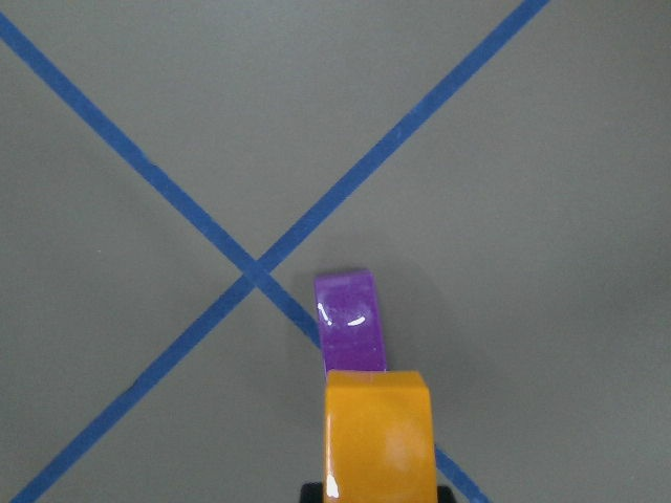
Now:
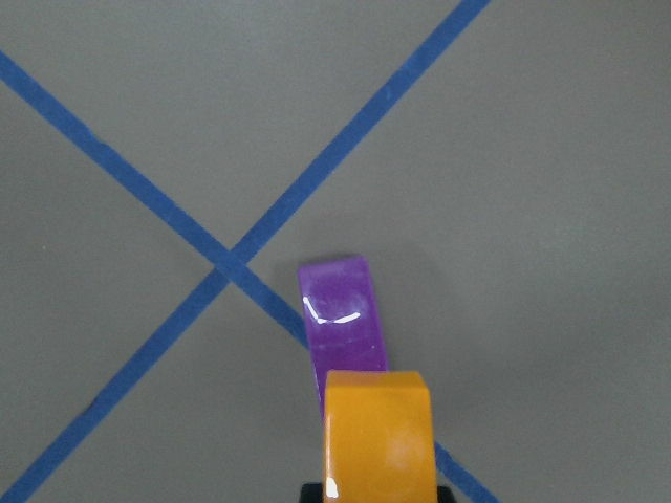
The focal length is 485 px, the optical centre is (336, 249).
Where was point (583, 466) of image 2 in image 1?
[552, 462]
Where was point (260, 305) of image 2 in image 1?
[280, 308]
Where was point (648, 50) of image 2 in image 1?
[626, 105]
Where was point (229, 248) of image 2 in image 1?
[255, 259]
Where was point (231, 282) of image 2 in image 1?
[256, 287]
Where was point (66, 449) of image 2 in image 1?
[108, 423]
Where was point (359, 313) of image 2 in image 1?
[364, 319]
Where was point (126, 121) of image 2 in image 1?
[174, 146]
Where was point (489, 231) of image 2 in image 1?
[480, 254]
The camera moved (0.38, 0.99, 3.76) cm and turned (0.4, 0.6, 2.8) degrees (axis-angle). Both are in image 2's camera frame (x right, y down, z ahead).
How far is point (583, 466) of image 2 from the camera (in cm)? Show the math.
Match in image 1: (552, 462)
Lens distortion: small
Without the rotation = (552, 462) rotated by (-0.4, -0.6, -2.8) degrees = (557, 454)
Shift in x = 557 - 583 = -26 px
Pixels from centre = 557 - 336 = 221 px
Depth = (focal length * move right - pixels from centre * move ahead) / shift = (485 * 0.38 - 221 * 3.76) / (-26) = (184.3 - 830.96) / (-26) = -646.66 / (-26) = 24.9 cm
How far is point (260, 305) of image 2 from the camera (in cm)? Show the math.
Match in image 1: (280, 308)
Lens distortion: small
Without the rotation = (280, 308) rotated by (-0.4, -0.6, -2.8) degrees = (278, 314)
Shift in x = 278 - 260 = 18 px
Pixels from centre = 278 - 336 = -58 px
Depth = (focal length * move right - pixels from centre * move ahead) / shift = (485 * 0.38 - (-58) * 3.76) / 18 = (184.3 - (-218.08)) / 18 = 402.38 / 18 = 22.4 cm
